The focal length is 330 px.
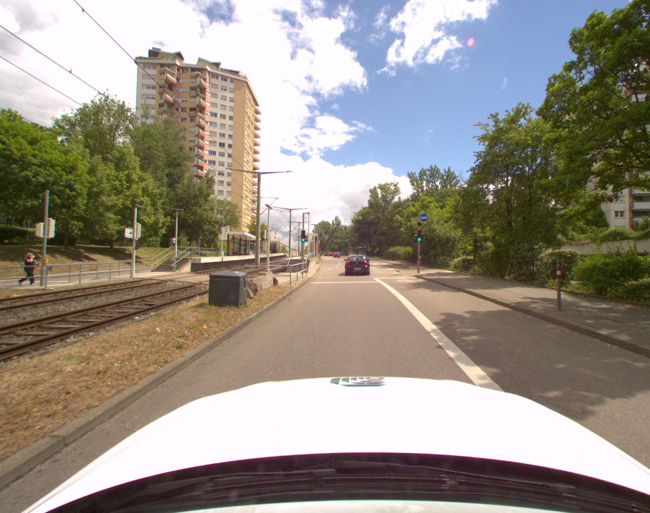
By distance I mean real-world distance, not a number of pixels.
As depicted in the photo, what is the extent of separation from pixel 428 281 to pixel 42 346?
48.4 ft

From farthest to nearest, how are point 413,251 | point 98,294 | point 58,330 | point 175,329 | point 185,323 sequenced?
point 413,251, point 98,294, point 58,330, point 185,323, point 175,329

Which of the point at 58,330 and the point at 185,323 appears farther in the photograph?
the point at 58,330

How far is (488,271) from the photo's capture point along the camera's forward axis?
1831 centimetres

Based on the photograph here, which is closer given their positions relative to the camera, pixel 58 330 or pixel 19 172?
pixel 58 330

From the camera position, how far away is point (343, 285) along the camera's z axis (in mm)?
15339

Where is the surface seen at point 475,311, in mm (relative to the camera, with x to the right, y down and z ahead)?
(3851, 1375, 8168)

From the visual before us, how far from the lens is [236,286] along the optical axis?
8.36 m

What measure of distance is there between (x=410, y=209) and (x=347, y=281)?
20505mm

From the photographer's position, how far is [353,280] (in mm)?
18266

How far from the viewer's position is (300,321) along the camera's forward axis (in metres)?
7.53

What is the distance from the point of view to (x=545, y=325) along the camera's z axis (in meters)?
6.39

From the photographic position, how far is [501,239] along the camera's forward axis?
16680 millimetres

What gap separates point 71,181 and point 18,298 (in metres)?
15.3

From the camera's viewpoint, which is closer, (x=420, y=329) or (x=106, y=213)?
(x=420, y=329)

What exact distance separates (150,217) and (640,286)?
122ft

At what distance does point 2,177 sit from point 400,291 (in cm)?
2526

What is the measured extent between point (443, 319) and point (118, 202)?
29605 millimetres

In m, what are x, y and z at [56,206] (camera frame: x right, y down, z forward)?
(-17.60, -3.25, 23.61)

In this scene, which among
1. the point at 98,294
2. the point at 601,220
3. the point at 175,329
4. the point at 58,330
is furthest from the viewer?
the point at 601,220

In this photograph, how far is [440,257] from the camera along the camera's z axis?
28.1m

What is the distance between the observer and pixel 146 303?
11.0m

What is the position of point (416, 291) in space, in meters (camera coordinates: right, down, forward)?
(3.60, 1.34, 12.60)
